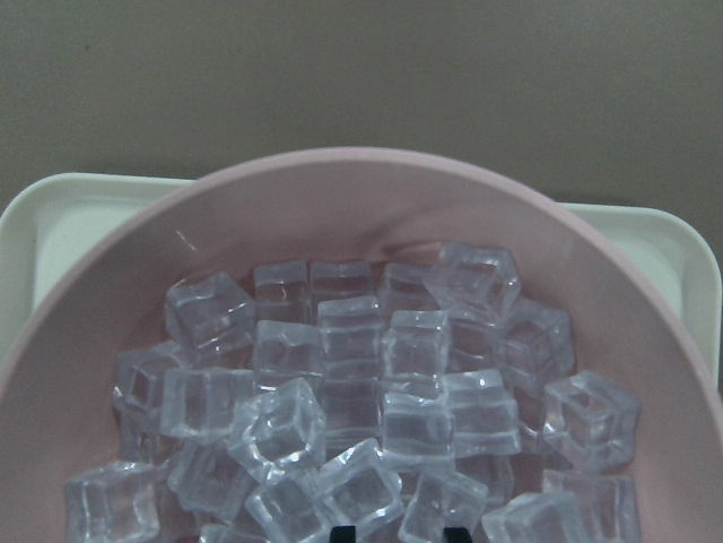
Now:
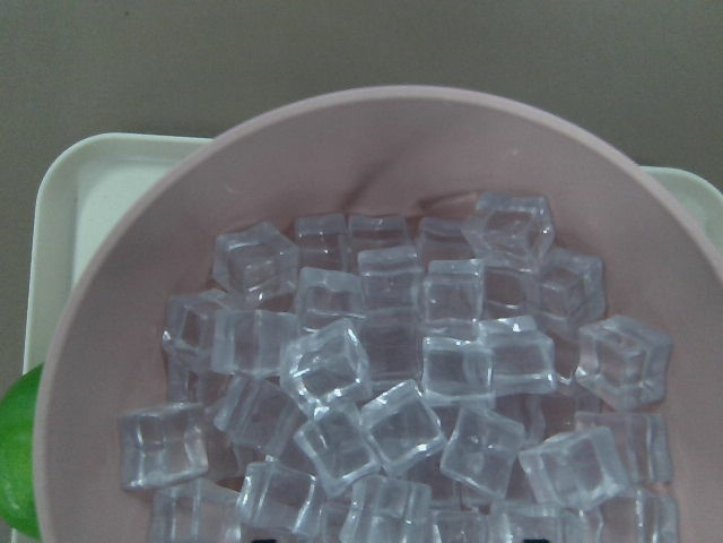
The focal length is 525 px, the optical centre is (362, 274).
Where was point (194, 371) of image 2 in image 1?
[144, 431]
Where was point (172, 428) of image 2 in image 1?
[120, 492]
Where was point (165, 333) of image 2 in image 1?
[116, 388]
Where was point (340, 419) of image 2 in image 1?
[294, 485]
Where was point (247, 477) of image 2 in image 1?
[202, 538]
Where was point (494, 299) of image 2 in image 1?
[460, 348]
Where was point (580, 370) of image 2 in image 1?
[548, 426]
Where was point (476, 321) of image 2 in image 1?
[439, 377]
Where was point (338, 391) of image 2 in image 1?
[294, 455]
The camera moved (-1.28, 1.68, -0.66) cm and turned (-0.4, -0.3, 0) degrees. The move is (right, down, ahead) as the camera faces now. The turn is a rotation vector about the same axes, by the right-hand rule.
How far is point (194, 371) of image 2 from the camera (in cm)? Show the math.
Same point in image 1: (144, 431)
Lens distortion: small
Corrected for the turn = (144, 431) rotated by (0.4, 0.3, 0) degrees = (148, 427)
Parallax in y = 427 − 371 = 56 px
Pixels from centre = 427 − 274 = 153 px
Depth = (focal length × move down − pixels from centre × move ahead) / parallax = (525 × 1.68 − 153 × (-0.66)) / 56 = (882 − (-100.98)) / 56 = 982.98 / 56 = 17.6 cm
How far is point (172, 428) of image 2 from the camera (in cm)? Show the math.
Same point in image 1: (120, 492)
Lens distortion: small
Corrected for the turn = (120, 492) rotated by (0.4, 0.3, 0) degrees = (124, 487)
Parallax in y = 487 − 428 = 59 px
Pixels from centre = 487 − 274 = 213 px
Depth = (focal length × move down − pixels from centre × move ahead) / parallax = (525 × 1.68 − 213 × (-0.66)) / 59 = (882 − (-140.58)) / 59 = 1022.58 / 59 = 17.3 cm
